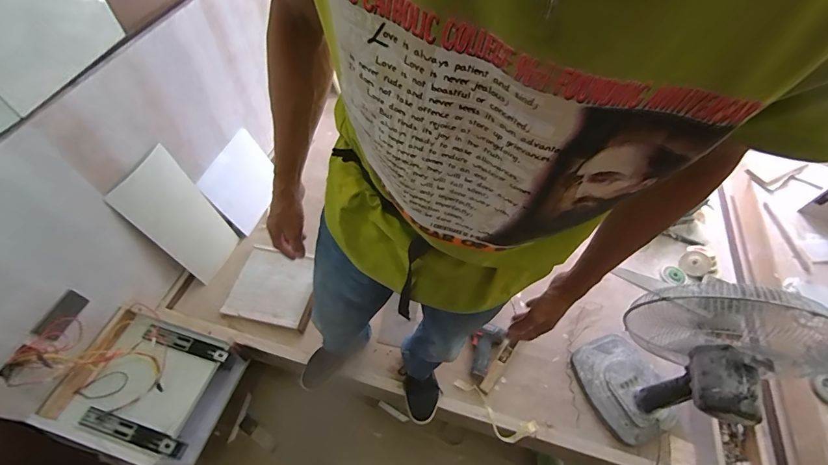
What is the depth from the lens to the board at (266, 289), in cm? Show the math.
Edge pixels: (226, 297), (309, 316)
Actual span across the line of sight: about 30.8 cm
Apparent span = sqrt((309 - 226)^2 + (316 - 297)^2) = 85 px
Focal length: about 380 px
Depth = focal length * actual span / apparent span = 380 * 30.8 / 85 = 137.7 cm
